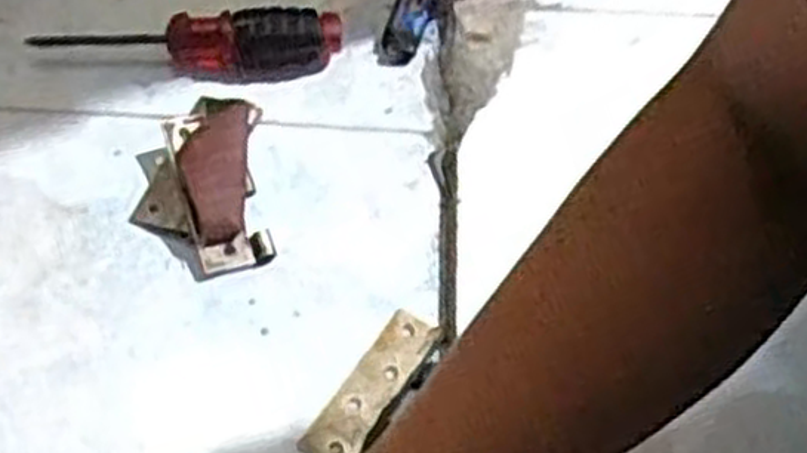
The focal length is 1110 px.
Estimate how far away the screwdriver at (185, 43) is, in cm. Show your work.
Edge pixels: (24, 43), (343, 43)
True span parallel to the image plane ≈ 19.1 cm
Span in pixels = 343 − 24 = 319 px
Distance from the camera = focal length × true span ÷ span in pixels = 1110 × 19.1 ÷ 319 = 66.5 cm
